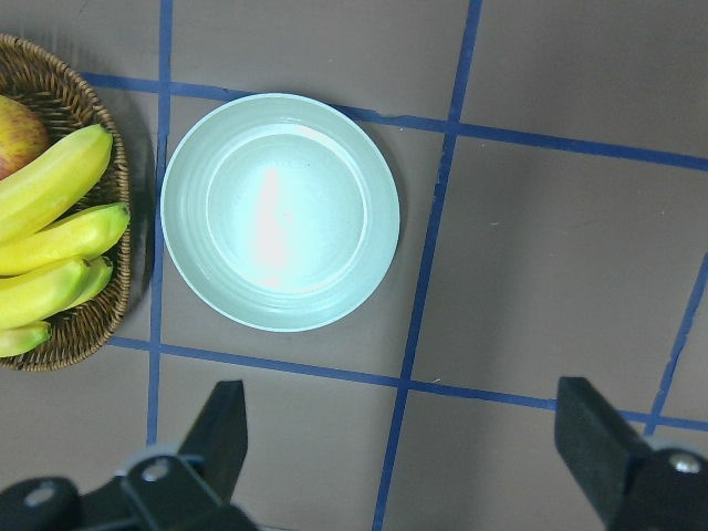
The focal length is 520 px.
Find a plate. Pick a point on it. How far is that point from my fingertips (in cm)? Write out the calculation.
Where the fingertips would meet: pixel (399, 389), depth ≈ 15.9 cm
Plate: pixel (279, 201), depth ≈ 44.0 cm
Forward = object depth − fingertip depth = 44.0 − 15.9 = 28.1 cm
Right of the fingertips ≈ -8.2 cm
Down from the fingertips ≈ -9.1 cm
Total distance = √(forward² + right² + down²) = √(28.1² + (-8.2)² + (-9.1)²) = 30.7 cm
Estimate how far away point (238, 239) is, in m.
0.449
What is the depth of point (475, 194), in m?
0.438
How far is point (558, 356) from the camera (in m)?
0.476
